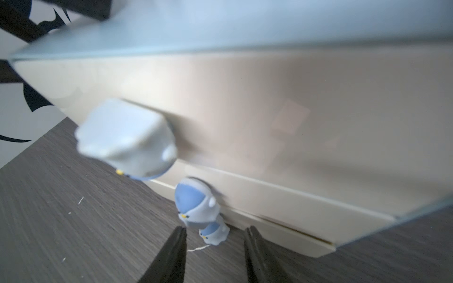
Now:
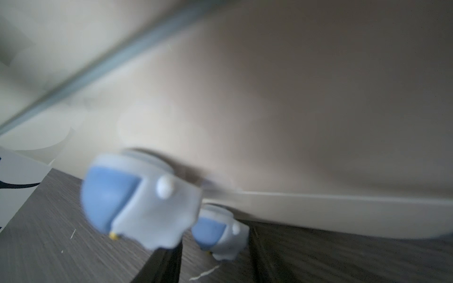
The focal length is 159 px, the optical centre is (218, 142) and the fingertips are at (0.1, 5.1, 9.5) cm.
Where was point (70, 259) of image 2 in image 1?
[79, 220]
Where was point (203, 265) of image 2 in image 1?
[197, 243]
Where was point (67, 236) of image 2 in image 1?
[75, 201]
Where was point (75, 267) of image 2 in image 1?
[85, 228]
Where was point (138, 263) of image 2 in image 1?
[147, 234]
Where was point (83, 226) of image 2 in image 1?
[92, 196]
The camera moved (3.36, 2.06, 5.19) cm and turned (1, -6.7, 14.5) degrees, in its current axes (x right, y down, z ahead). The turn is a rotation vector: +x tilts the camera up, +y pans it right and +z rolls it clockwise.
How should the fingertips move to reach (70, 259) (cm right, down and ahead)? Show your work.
Match in image 1: (79, 220)
Lens distortion: small
With the camera's turn undone = (79, 220) rotated by (-1, 6.7, -14.5) degrees = (129, 245)
Disparity in x = 129 - 70 = 59 px
Pixels from centre = 129 - 218 = -89 px
Depth = (focal length * move right - pixels from centre * move ahead) / disparity = (159 * 3.36 - (-89) * 5.19) / 59 = (534.24 - (-461.91)) / 59 = 996.15 / 59 = 16.9 cm
Right of the camera ≈ -15.8 cm
Down from the camera ≈ 11.6 cm
Offset = (right, down, depth) - fingertips = (-15.8, 11.6, 16.9) - (0.1, 5.1, 9.5) = (-15.9, 6.5, 7.4) cm
Between the fingers? no
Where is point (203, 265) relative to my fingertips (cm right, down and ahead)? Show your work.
Match in image 1: (197, 243)
Lens distortion: small
With the camera's turn undone = (197, 243) rotated by (-1, 6.7, -14.5) degrees = (242, 247)
Disparity in x = 242 - 203 = 39 px
Pixels from centre = 242 - 218 = 24 px
Depth = (focal length * move right - pixels from centre * move ahead) / disparity = (159 * 3.36 - 24 * 5.19) / 39 = (534.24 - 124.56) / 39 = 409.68 / 39 = 10.5 cm
Right of the camera ≈ -1.0 cm
Down from the camera ≈ 7.6 cm
Offset = (right, down, depth) - fingertips = (-1.0, 7.6, 10.5) - (0.1, 5.1, 9.5) = (-1.1, 2.5, 1.0) cm
Between the fingers? no
